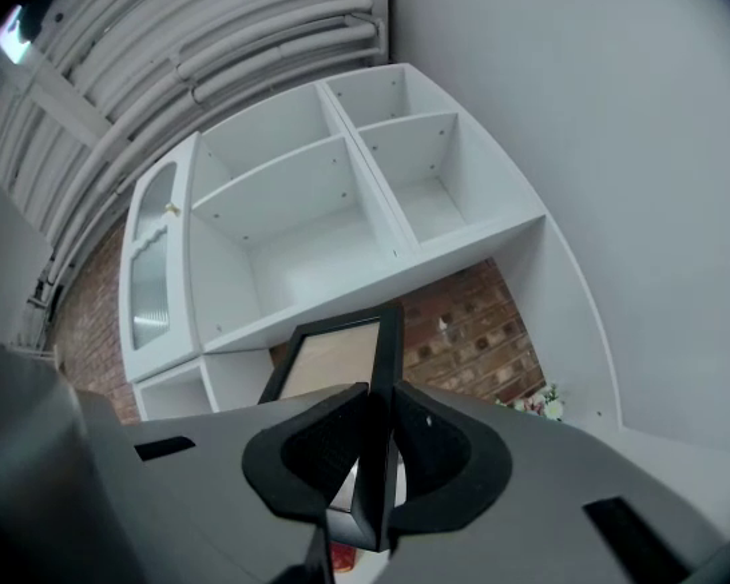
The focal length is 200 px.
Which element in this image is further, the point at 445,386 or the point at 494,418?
the point at 445,386

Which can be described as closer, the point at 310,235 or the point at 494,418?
the point at 494,418

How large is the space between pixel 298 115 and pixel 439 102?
428 millimetres

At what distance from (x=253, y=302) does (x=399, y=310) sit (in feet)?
1.68

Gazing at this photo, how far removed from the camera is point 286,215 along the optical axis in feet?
1.75

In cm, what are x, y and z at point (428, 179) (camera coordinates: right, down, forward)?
(20.5, -37.0, 58.9)

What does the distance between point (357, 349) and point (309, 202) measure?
49.6 cm

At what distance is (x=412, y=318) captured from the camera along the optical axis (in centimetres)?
57.2

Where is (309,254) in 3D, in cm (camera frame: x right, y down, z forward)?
(-16.3, -10.9, 57.7)

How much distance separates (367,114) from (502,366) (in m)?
0.94

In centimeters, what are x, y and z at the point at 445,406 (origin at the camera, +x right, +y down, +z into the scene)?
(3.5, 5.1, 7.7)

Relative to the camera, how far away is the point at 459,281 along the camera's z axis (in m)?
0.58

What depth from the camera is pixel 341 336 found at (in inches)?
6.15

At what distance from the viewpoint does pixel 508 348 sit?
0.52m

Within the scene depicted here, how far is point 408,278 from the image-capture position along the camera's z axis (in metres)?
0.36

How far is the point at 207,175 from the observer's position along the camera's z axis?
1.482ft

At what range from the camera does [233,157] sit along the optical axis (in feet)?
1.78

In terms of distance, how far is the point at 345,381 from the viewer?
5.17 inches

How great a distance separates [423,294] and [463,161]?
38.9cm

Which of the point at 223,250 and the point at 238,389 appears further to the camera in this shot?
the point at 223,250

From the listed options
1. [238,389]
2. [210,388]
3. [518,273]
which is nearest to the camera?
[210,388]

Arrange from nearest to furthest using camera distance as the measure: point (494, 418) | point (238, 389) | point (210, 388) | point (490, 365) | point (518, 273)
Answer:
1. point (494, 418)
2. point (210, 388)
3. point (238, 389)
4. point (518, 273)
5. point (490, 365)

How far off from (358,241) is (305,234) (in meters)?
0.17
